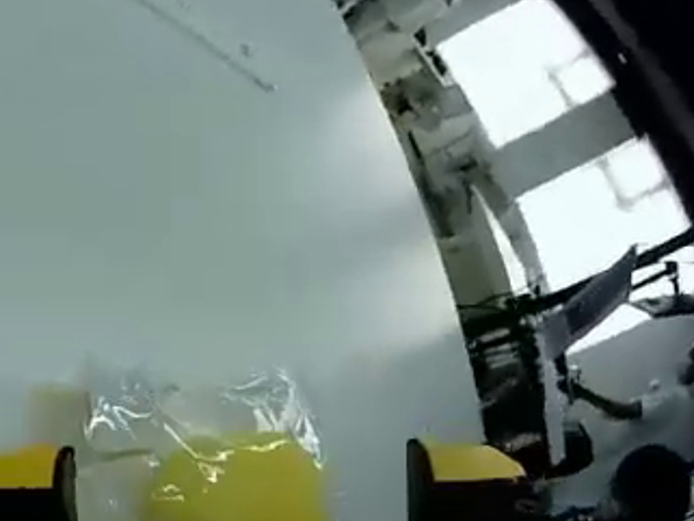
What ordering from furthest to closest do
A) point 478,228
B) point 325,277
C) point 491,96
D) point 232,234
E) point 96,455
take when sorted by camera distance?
point 491,96, point 478,228, point 325,277, point 232,234, point 96,455

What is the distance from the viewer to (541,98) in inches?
186.25

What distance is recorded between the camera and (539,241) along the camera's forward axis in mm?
4563

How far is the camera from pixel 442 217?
475.2cm

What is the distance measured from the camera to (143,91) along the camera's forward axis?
9.72 inches

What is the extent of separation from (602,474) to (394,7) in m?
4.470

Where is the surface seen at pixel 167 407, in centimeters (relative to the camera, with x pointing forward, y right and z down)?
(18.4, -7.6, 6.6)

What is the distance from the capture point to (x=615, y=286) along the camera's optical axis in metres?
0.819

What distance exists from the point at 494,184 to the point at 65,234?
4.896m

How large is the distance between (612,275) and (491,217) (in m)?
1.646

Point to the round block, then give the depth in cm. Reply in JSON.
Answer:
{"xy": [234, 513], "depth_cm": 14.8}

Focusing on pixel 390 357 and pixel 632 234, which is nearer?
pixel 390 357

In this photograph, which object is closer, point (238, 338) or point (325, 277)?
point (238, 338)

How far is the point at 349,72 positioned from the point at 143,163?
24.27 inches

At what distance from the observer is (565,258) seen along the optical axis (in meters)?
4.434

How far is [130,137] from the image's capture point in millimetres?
224

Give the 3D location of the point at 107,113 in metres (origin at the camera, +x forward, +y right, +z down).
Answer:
(0.213, -0.127, -0.080)

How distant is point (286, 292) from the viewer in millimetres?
306
